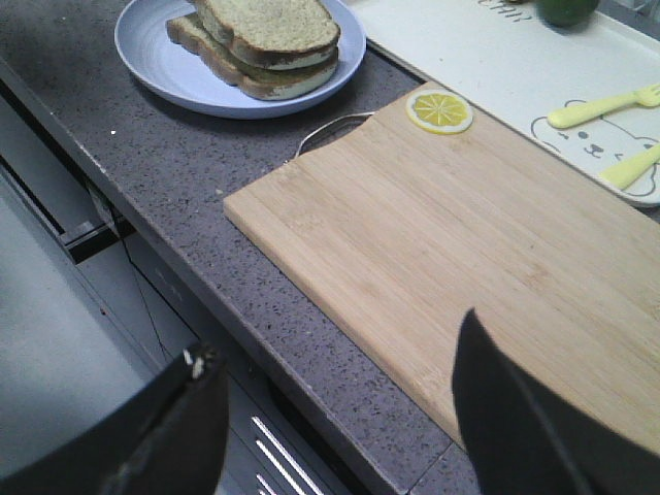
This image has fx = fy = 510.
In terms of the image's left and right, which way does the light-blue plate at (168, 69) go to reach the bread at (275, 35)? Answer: Right
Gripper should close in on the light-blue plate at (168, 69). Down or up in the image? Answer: Up
